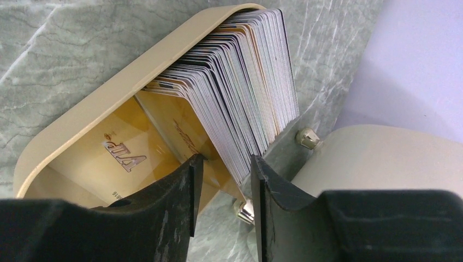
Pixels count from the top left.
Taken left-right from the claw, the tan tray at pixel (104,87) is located 70 millimeters left.
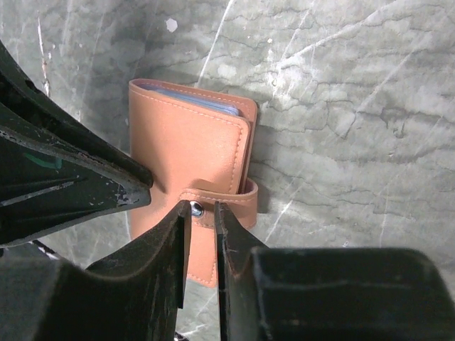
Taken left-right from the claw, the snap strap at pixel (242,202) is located 19 millimeters right.
